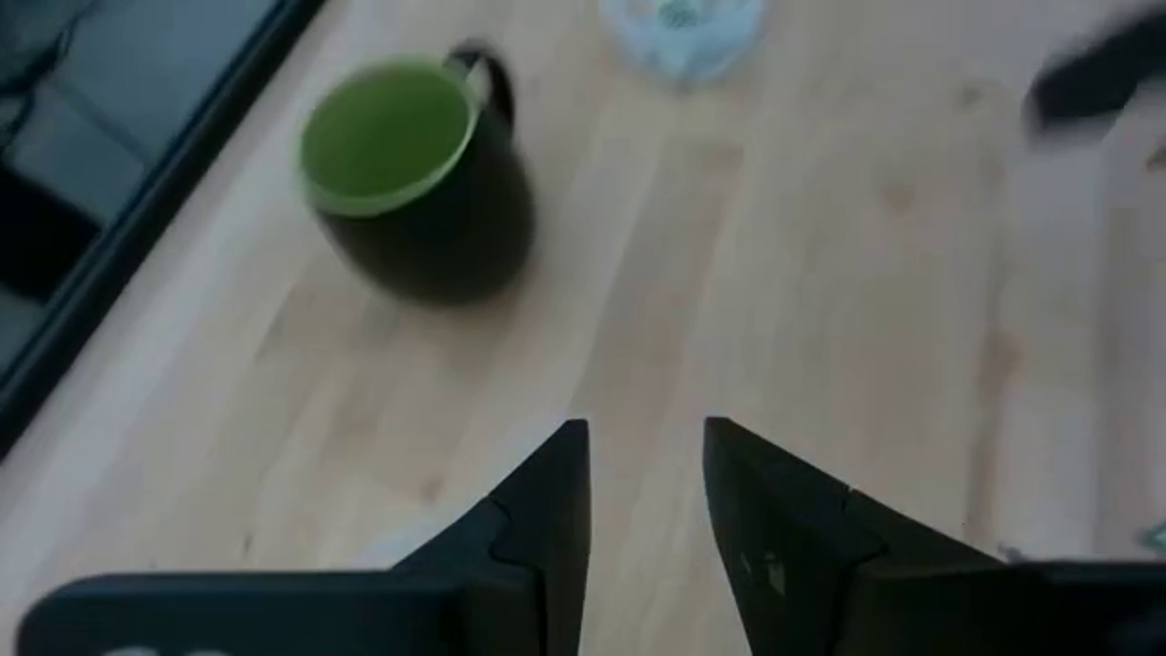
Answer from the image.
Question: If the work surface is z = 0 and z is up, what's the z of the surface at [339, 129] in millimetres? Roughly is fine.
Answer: 96 millimetres

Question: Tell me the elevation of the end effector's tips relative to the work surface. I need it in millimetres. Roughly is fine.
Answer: 177 millimetres

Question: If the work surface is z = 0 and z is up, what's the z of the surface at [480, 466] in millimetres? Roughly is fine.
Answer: 0 millimetres

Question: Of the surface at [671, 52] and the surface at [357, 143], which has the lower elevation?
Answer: the surface at [671, 52]

